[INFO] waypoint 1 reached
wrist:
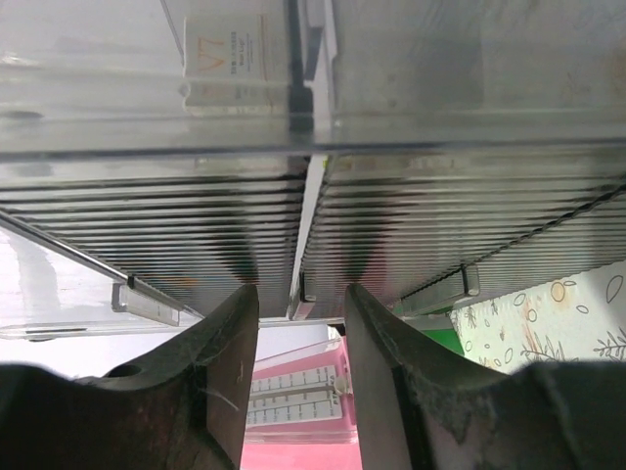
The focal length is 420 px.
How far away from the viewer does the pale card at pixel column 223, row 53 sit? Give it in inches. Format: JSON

{"answer_in": 2.3}

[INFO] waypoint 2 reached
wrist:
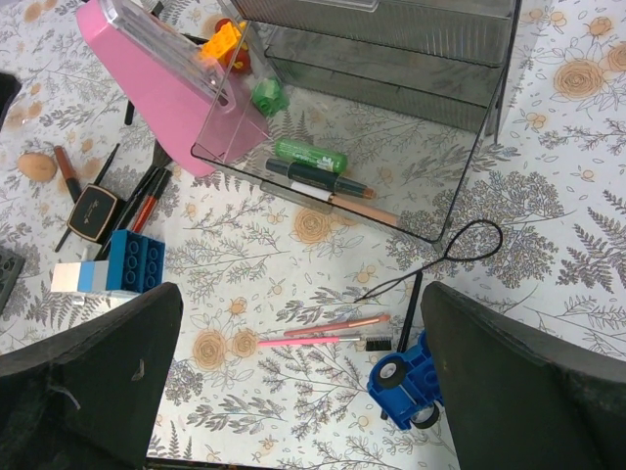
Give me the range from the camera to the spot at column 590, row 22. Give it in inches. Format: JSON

{"answer_in": 15.7}

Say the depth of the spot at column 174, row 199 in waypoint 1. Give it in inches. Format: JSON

{"answer_in": 2.8}

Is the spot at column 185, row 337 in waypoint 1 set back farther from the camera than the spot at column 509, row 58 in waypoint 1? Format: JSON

{"answer": true}

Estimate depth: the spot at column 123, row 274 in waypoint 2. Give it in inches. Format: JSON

{"answer_in": 16.8}

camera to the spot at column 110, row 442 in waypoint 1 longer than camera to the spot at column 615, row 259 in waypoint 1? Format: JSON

{"answer": false}

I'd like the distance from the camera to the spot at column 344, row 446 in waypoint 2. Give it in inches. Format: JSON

{"answer_in": 14.8}

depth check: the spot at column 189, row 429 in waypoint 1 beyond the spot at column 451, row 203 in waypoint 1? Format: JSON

{"answer": false}

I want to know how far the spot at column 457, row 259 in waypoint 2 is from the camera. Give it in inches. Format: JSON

{"answer_in": 15.1}

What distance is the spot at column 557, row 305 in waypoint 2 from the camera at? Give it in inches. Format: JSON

{"answer_in": 13.8}

